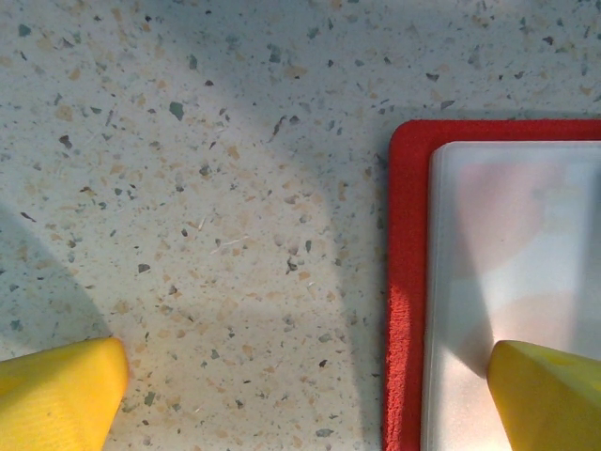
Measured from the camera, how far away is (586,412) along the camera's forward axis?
6.2 cm

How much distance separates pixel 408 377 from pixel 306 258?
41 millimetres

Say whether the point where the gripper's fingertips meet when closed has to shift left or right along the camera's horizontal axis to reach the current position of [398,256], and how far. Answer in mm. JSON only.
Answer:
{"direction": "right", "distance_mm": 23}

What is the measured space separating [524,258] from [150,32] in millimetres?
106

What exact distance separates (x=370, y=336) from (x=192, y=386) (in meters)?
0.049

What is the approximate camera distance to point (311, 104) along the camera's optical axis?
9.0 centimetres

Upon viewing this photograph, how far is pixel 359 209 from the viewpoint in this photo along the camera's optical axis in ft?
0.306

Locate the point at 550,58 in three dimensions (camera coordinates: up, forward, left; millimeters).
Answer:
(42, 92, -64)

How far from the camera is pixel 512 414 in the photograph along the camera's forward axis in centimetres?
8.4

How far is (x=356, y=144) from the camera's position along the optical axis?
91 mm

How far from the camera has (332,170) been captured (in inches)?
3.61

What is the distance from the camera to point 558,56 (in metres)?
0.092

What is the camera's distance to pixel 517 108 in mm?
93

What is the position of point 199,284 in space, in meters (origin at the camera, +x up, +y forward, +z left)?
(-0.015, 0.093, 0.026)

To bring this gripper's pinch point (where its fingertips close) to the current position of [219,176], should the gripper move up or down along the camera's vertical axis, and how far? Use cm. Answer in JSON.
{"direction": "up", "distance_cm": 4.6}

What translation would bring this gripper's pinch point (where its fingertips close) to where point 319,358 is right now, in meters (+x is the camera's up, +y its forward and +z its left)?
(-0.001, 0.004, -0.004)

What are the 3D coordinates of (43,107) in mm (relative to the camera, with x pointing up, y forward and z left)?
(28, 86, 61)

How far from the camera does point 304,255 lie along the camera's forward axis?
0.094 metres

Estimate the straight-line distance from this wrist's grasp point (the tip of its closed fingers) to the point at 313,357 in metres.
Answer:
0.004

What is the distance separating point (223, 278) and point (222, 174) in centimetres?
2.6

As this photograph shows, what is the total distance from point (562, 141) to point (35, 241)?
0.434ft

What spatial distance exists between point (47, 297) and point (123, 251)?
0.023 metres
